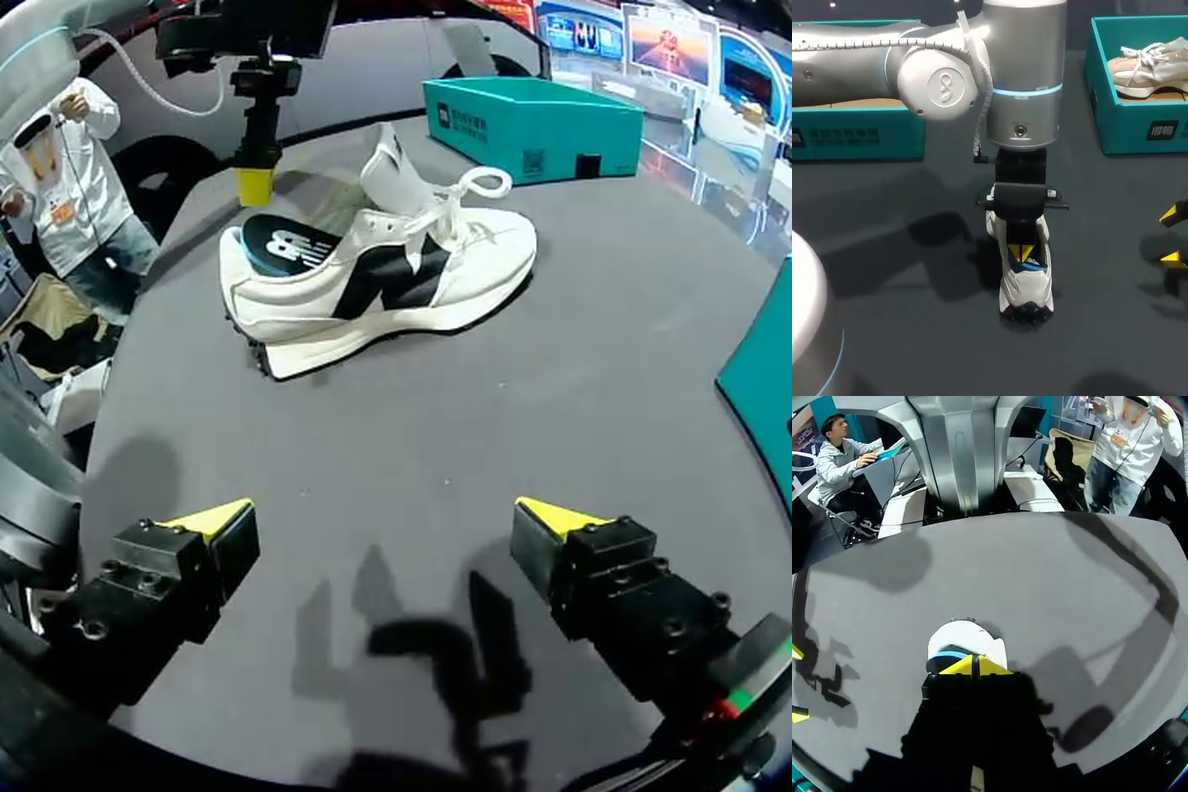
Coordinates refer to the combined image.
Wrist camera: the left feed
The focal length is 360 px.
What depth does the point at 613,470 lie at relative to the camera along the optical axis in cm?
21.1

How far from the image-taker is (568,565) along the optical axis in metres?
0.079

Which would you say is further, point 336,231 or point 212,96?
point 212,96

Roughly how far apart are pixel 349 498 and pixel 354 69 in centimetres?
266.8

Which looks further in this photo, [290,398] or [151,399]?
[151,399]

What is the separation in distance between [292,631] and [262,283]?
0.780ft

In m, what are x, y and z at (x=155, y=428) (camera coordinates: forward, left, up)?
(0.291, 0.233, -0.035)

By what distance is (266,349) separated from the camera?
0.928 ft

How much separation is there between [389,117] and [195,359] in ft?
8.475

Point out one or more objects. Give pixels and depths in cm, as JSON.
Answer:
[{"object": "insole", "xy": [290, 242], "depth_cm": 25.0}, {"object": "shoe", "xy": [378, 276], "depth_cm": 25.5}]

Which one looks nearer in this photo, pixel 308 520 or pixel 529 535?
pixel 529 535

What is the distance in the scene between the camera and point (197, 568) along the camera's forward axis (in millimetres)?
72

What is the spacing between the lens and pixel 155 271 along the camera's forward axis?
19.35 inches

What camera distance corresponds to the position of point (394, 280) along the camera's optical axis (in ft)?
0.858

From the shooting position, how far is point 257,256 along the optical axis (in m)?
0.227

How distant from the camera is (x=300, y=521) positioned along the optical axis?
0.227 meters

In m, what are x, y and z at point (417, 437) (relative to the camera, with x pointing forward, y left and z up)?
(0.253, -0.015, -0.029)

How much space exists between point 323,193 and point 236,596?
1.913 feet
